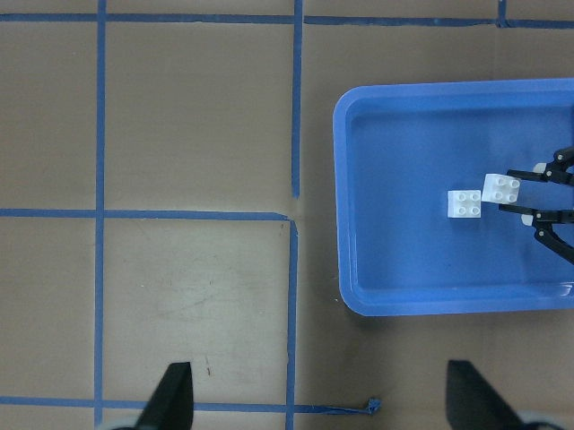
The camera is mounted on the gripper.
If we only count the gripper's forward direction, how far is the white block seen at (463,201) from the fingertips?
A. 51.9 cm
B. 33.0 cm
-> B. 33.0 cm
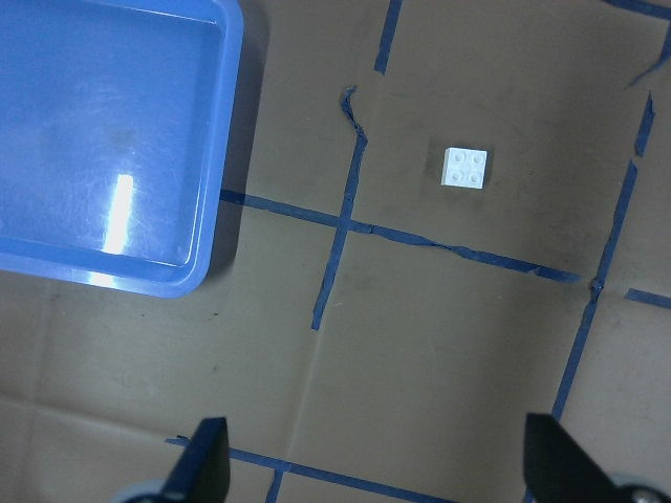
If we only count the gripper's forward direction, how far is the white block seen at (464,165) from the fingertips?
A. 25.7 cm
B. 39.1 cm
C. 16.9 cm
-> A. 25.7 cm
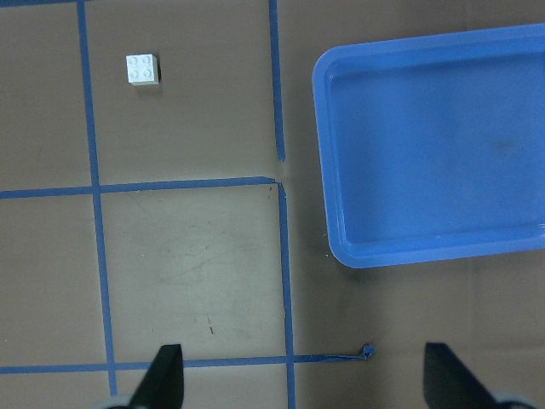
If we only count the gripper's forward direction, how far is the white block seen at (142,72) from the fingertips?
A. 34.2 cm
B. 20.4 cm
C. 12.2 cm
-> A. 34.2 cm
